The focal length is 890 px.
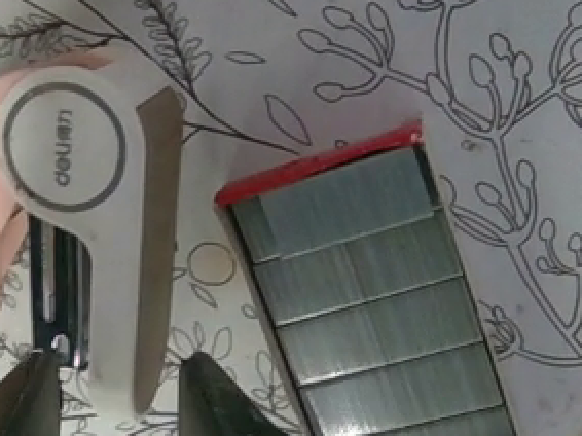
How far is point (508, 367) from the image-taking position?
0.17 metres

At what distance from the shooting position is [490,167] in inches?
6.34

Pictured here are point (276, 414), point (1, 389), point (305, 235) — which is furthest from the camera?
point (276, 414)

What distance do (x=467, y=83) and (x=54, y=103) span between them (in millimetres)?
69

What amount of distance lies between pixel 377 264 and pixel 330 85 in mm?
32

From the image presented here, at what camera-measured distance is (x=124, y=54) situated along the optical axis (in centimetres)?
15.5

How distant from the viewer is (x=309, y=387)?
0.17 meters

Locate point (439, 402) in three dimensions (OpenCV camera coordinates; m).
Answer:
(0.026, 0.034, 0.168)

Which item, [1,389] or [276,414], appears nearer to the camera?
[1,389]

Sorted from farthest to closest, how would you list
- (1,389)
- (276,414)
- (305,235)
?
(276,414) → (305,235) → (1,389)

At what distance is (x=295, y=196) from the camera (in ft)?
0.50

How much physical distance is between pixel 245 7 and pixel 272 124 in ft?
0.07

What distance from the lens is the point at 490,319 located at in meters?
0.17

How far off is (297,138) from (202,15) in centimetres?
2.7

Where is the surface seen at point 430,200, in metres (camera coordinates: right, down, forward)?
(0.022, -0.003, 0.150)

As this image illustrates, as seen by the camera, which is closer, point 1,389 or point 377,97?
point 1,389

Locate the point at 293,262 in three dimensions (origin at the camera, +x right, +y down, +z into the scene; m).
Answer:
(0.000, 0.008, 0.159)

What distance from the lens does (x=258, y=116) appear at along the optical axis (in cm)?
16.1

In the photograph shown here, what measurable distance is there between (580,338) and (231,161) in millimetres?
69

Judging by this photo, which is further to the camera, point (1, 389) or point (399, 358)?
point (399, 358)

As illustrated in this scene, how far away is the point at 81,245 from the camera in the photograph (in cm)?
14.6

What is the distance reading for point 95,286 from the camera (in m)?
0.14
